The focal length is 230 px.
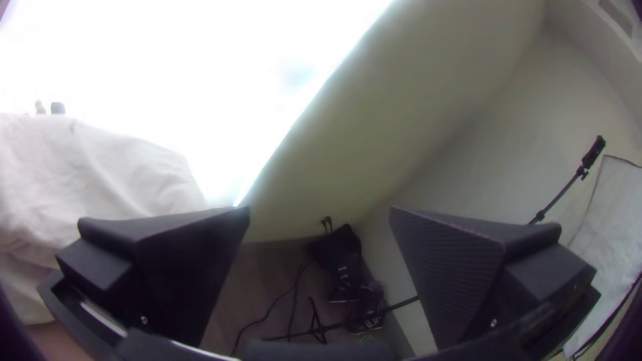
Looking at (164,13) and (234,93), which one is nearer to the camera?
(164,13)

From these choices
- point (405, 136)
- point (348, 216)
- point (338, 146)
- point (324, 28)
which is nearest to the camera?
point (324, 28)

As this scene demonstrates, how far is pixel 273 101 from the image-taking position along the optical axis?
0.486 metres

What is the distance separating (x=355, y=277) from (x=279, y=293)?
1.581 feet

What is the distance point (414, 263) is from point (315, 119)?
523mm

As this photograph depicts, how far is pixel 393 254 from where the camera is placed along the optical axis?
4.231ft

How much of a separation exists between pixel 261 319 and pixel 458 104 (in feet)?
4.587

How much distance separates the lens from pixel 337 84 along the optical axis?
52.4 centimetres

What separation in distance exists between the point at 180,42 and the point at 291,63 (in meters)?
0.220

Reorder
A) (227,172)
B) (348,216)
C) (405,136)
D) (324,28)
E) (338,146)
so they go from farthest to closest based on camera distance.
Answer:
1. (348,216)
2. (405,136)
3. (338,146)
4. (227,172)
5. (324,28)

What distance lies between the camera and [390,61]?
1.738 feet

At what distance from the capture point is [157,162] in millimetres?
207

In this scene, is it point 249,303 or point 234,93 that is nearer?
point 234,93

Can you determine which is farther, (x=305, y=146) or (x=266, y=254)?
(x=266, y=254)

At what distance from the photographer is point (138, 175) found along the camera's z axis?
0.171 metres

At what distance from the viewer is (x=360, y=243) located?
4.690 feet

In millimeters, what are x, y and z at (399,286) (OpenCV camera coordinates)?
(498, 852, 1231)

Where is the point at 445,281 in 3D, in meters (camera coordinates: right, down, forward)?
(0.042, 0.044, 0.062)

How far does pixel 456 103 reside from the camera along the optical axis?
2.751 ft

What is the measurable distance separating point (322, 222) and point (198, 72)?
0.987m

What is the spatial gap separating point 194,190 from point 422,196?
120.6 cm

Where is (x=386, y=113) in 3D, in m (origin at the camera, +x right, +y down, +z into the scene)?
(0.205, -0.124, 0.699)

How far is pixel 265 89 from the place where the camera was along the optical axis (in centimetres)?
45.3
